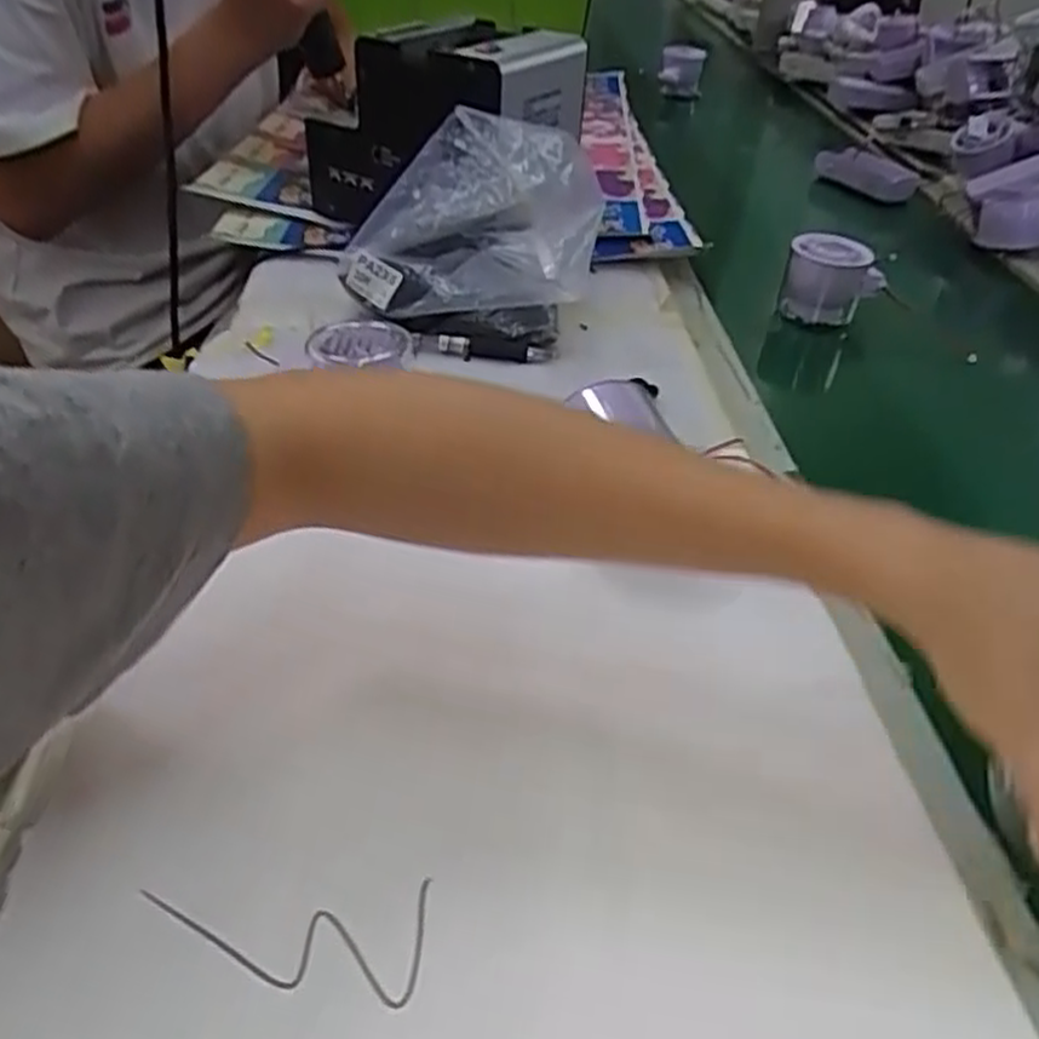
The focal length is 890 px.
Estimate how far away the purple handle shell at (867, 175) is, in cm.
98.3
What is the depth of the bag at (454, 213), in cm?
59.3
